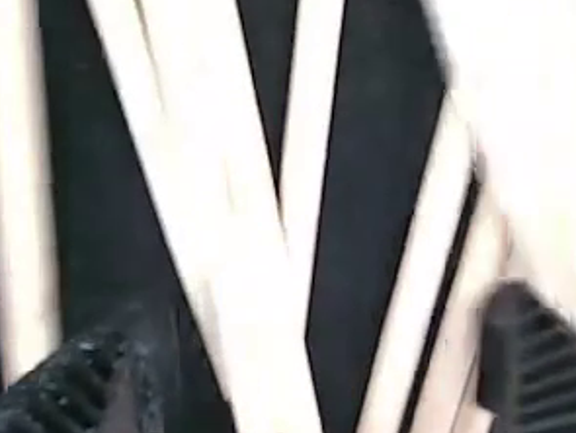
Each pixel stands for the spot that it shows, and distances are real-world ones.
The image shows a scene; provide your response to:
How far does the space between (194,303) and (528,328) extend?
4.4 centimetres

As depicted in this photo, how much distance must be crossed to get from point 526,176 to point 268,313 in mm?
41

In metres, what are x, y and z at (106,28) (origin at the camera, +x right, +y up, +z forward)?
(-0.023, 0.024, 0.111)

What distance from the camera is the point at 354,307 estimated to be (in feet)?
0.416

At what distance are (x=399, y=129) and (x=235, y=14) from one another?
27 mm

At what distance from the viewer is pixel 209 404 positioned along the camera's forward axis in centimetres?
12.8

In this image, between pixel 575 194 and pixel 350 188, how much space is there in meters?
0.032

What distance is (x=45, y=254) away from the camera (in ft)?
0.385

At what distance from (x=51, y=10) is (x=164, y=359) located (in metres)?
0.049

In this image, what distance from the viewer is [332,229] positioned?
0.123 metres

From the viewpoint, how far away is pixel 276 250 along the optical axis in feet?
0.398

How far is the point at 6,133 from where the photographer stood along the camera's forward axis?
0.368 ft

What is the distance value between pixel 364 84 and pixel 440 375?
44 mm

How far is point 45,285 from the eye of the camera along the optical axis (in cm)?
11.8

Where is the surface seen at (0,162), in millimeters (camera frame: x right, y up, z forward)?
(-37, 7, 113)

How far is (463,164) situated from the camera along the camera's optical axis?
4.86 inches

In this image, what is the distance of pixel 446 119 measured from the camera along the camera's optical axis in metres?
0.122

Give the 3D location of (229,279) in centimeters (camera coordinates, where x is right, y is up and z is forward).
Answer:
(-0.8, -0.9, 12.1)
